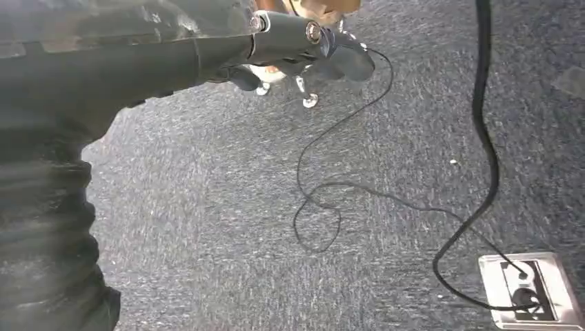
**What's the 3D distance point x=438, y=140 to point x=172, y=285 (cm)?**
82.8 centimetres

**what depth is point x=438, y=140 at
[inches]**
26.2 inches

